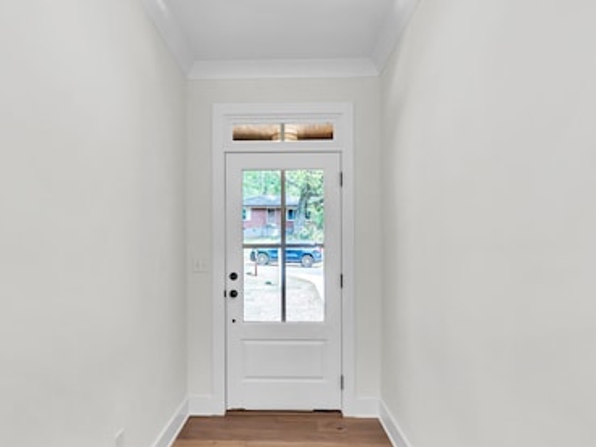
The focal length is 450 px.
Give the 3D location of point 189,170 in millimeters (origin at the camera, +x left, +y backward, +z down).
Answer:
(792, -3330, -374)

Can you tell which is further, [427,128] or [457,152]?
[427,128]

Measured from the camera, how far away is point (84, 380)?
158 centimetres

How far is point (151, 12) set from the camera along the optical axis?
247 centimetres

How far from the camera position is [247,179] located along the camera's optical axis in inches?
133

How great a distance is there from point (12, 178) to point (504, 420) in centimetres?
160

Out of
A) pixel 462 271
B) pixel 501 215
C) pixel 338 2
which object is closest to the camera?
pixel 501 215

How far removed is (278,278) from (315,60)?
159 cm

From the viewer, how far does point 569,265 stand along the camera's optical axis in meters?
1.08

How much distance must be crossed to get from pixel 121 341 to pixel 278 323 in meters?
1.53

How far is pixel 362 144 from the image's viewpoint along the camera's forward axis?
3370mm

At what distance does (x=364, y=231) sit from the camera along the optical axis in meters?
3.31

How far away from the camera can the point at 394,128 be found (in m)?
2.89

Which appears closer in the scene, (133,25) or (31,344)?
(31,344)

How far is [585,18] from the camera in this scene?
107 centimetres

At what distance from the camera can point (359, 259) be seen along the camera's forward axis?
3.30 metres

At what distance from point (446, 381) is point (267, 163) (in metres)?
2.05

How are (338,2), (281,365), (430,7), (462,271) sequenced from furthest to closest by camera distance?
(281,365) → (338,2) → (430,7) → (462,271)

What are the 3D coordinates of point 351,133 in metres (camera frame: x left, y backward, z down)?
(-0.38, -3.37, -0.64)

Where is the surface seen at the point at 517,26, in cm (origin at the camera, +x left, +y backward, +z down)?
(-63, -139, -56)

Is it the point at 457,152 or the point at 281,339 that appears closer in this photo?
the point at 457,152

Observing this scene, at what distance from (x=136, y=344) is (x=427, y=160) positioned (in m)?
1.66

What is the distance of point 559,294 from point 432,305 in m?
0.98
